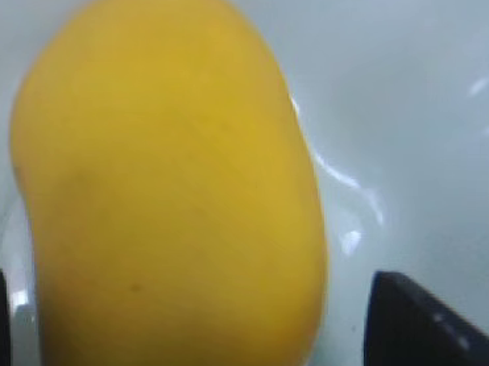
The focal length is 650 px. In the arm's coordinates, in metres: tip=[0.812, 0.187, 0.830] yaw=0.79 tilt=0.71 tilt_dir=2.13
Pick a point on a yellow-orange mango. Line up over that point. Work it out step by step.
Yellow-orange mango: at (173, 219)
Going straight down, the gripper lands at: (186, 335)
Error right in the image: about -0.005 m
Error up in the image: about 0.019 m
Image right, in the arm's axes = (cos(yaw), sin(yaw)) = (cos(0.79), sin(0.79)) = (0.704, 0.710)
Image up, in the arm's axes = (-sin(yaw), cos(yaw)) = (-0.710, 0.704)
Move = error right * image right + error up * image up = -0.005 * (0.704, 0.710) + 0.019 * (-0.710, 0.704) = (-0.017, 0.010) m
Goal = tip + move = (0.812, 0.187) + (-0.017, 0.010) = (0.795, 0.197) m
Length of the move = sqrt((-0.017)^2 + 0.010^2) = 0.01972 m
Lined up already (within 0.02 m)? 0.01972 < 0.02, so yes
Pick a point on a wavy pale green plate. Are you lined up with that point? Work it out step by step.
Wavy pale green plate: at (435, 49)
Going straight down, the gripper lands at: (186, 335)
Error right in the image: about 0.072 m
Error up in the image: about 0.074 m
Image right, in the arm's axes = (cos(yaw), sin(yaw)) = (cos(0.79), sin(0.79)) = (0.704, 0.710)
Image up, in the arm's axes = (-sin(yaw), cos(yaw)) = (-0.710, 0.704)
Move = error right * image right + error up * image up = 0.072 * (0.704, 0.710) + 0.074 * (-0.710, 0.704) = (-0.002, 0.103) m
Goal = tip + move = (0.812, 0.187) + (-0.002, 0.103) = (0.810, 0.290) m
Length of the move = sqrt((-0.002)^2 + 0.103^2) = 0.103 m
Lined up (within 0.02 m)? 0.103 >= 0.02, so no
